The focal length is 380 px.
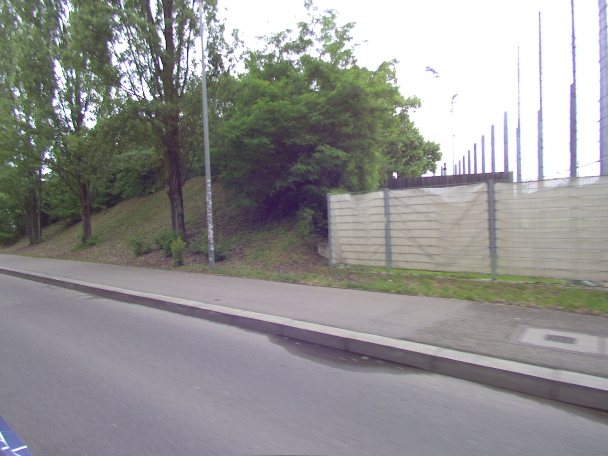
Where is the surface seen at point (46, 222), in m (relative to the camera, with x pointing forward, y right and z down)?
(35.08, -24.45, -0.49)

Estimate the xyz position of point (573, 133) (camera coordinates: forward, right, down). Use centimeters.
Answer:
(982, 678, -231)

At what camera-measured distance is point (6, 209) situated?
33051mm

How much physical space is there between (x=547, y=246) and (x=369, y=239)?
4.02 m

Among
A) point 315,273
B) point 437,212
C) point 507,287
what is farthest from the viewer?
point 315,273

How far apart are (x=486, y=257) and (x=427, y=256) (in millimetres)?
1313

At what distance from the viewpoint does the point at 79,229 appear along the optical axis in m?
27.4

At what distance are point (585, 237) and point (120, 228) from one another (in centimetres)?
2336

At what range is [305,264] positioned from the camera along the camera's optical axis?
11872 mm

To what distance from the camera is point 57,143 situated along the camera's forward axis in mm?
20903

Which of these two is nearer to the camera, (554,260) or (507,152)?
(554,260)

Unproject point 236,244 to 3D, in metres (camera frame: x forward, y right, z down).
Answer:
(14.88, -2.66, 0.63)

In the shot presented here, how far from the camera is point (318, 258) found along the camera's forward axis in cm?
1268

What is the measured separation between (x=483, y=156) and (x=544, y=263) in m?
14.8

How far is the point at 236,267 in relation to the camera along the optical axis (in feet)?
39.5

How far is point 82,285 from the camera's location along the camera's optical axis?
372 inches

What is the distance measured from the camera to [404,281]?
8638 millimetres

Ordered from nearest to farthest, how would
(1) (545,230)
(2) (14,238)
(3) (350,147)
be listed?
(1) (545,230)
(3) (350,147)
(2) (14,238)

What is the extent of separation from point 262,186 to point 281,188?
79 centimetres

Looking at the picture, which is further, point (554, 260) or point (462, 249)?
point (462, 249)

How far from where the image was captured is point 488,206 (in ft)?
27.6

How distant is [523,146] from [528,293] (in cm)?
925

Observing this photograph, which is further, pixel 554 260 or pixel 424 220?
pixel 424 220
